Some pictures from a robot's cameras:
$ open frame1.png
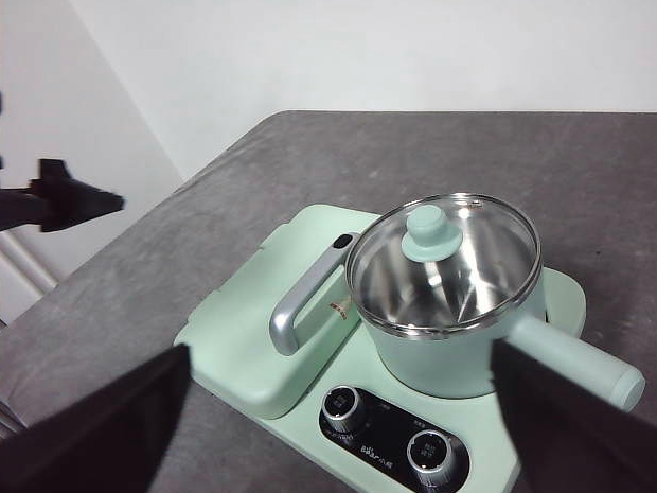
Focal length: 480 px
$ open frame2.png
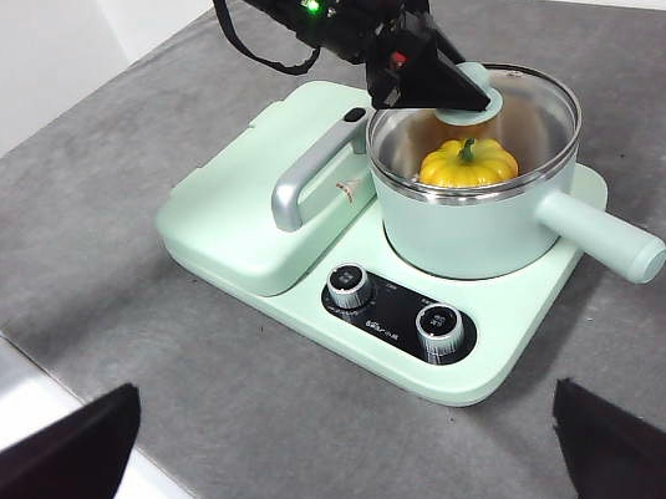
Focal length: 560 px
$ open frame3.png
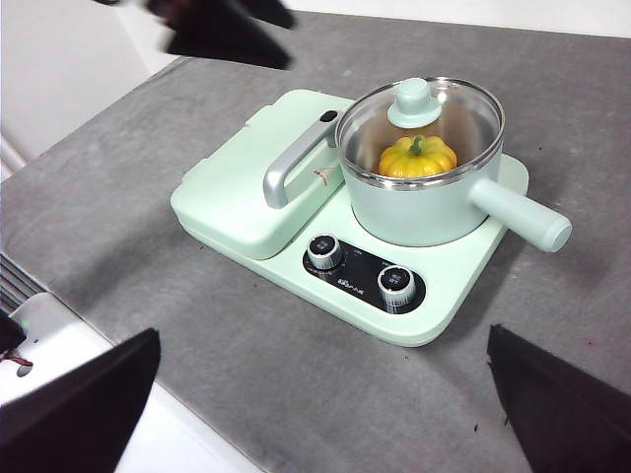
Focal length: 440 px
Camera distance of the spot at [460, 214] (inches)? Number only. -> 16.2
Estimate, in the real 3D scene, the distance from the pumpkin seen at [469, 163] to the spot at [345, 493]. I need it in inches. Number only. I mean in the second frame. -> 10.7
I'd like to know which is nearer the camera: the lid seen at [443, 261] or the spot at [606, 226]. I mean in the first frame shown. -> lid seen at [443, 261]
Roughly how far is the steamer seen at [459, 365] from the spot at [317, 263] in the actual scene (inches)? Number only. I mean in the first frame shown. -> 6.6
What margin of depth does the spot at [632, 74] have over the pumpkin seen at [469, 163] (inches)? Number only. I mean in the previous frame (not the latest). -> 7.6
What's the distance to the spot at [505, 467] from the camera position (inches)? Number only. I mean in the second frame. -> 15.3
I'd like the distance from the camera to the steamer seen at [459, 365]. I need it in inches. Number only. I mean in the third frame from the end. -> 14.0
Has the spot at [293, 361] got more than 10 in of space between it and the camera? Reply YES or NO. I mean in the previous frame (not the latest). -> YES
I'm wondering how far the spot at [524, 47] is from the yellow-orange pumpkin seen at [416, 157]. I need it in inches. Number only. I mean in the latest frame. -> 16.6
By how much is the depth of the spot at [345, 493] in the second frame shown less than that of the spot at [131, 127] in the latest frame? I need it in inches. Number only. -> 17.1
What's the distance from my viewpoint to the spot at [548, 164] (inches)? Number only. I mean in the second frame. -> 14.8
